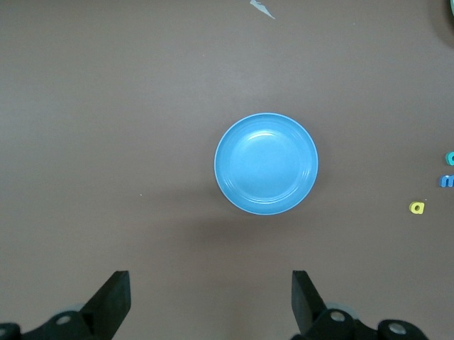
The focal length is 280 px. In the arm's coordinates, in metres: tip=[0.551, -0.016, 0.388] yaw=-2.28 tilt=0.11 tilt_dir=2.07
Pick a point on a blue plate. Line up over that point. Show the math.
Blue plate: at (265, 159)
Going straight down, the gripper lands at: (231, 167)
Offset right in the image ≈ 0.067 m
Offset up in the image ≈ 0.015 m
Image right, in the arm's axes = (cos(yaw), sin(yaw)) = (cos(-2.28), sin(-2.28)) = (-0.651, -0.759)
Image up, in the arm's axes = (-sin(yaw), cos(yaw)) = (0.759, -0.651)
Move = offset right × image right + offset up × image up = 0.067 × (-0.651, -0.759) + 0.015 × (0.759, -0.651) = (-0.032, -0.061) m
Goal = tip + move = (0.551, -0.016) + (-0.032, -0.061) = (0.519, -0.077) m
Length of the move = √((-0.032)² + (-0.061)²) = 0.069 m
Lined up before moving (within 0.02 m)? 0.069 ≥ 0.02, so no
